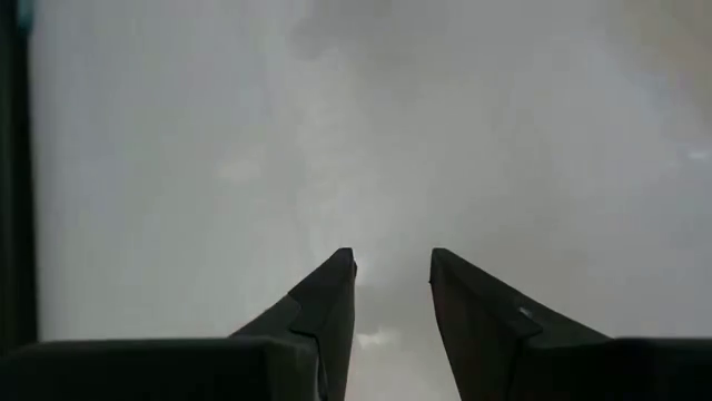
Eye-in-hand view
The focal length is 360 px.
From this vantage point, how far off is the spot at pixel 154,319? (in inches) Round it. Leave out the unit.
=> 10
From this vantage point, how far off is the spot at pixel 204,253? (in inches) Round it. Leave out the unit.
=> 10
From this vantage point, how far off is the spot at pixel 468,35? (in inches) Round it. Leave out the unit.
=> 11
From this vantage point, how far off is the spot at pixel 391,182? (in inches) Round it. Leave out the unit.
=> 10
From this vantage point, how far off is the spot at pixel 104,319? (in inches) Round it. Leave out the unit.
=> 10
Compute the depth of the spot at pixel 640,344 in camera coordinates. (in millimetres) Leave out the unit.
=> 36
